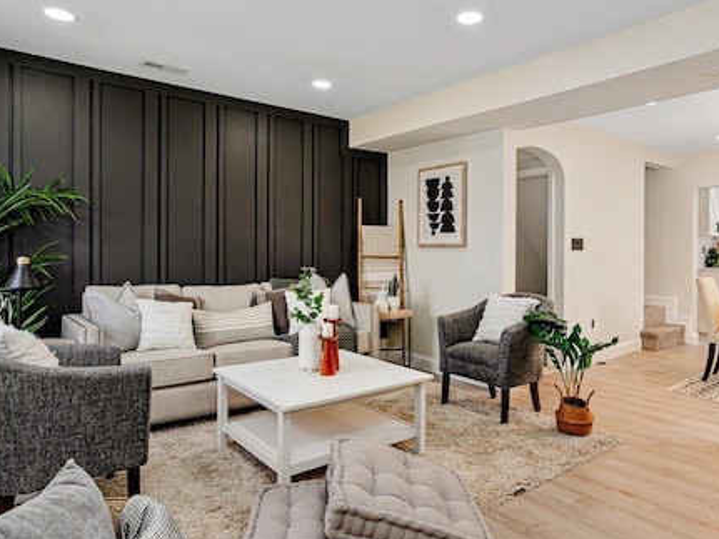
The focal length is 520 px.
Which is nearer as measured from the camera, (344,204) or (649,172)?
(344,204)

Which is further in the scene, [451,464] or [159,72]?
[159,72]

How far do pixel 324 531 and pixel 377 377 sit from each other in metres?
1.13

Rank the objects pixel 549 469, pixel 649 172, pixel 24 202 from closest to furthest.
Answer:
pixel 549 469
pixel 24 202
pixel 649 172

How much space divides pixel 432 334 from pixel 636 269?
278cm

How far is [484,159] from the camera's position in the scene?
466cm

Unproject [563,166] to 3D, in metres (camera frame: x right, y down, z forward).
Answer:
(2.07, -1.05, 5.14)

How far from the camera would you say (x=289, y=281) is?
495cm

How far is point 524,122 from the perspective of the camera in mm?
4248

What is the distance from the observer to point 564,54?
3329 mm

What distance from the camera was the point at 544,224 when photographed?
6562 millimetres

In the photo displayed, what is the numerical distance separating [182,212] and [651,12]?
12.0ft

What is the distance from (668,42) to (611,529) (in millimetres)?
2531

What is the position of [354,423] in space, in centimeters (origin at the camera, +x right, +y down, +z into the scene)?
(-2, 89, 305)

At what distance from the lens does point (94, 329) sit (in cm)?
328

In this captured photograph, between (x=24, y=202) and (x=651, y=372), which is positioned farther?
(x=651, y=372)

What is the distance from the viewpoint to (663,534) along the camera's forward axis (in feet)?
7.05

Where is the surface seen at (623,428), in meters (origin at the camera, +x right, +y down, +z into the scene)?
(1.80, 1.08, 3.46)

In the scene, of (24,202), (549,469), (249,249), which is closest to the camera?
(549,469)

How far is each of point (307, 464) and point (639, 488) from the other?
168 centimetres

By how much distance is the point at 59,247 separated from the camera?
3959 millimetres

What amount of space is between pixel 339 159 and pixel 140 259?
7.18 ft

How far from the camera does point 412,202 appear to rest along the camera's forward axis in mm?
5464
